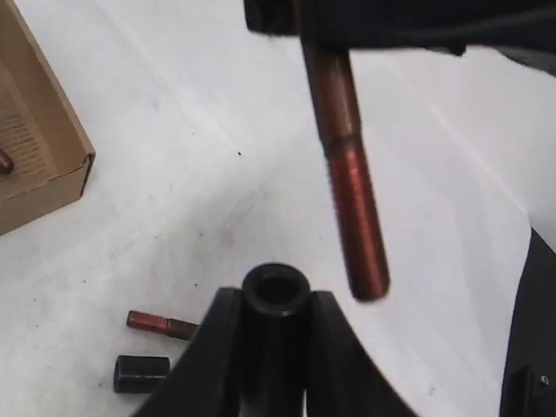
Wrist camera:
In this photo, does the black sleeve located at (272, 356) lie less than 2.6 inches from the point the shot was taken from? No.
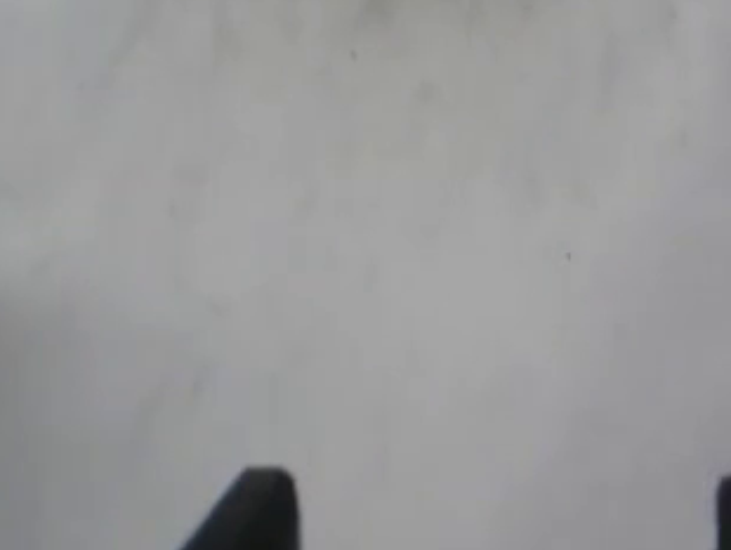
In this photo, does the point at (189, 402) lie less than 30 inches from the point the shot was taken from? Yes.
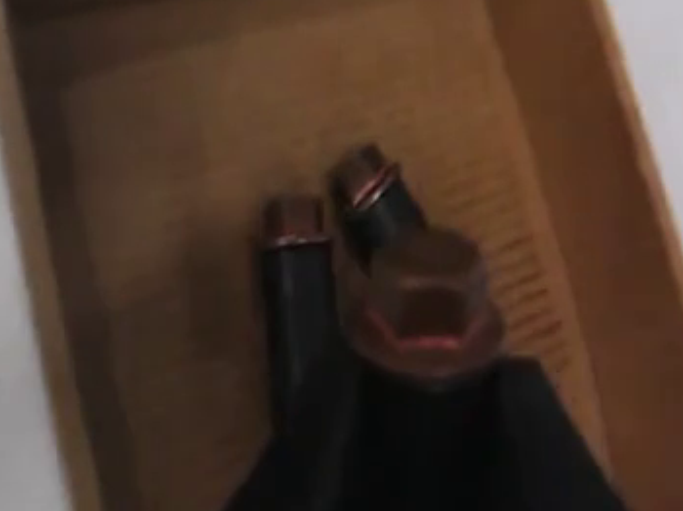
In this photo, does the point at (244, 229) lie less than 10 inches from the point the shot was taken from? Yes.
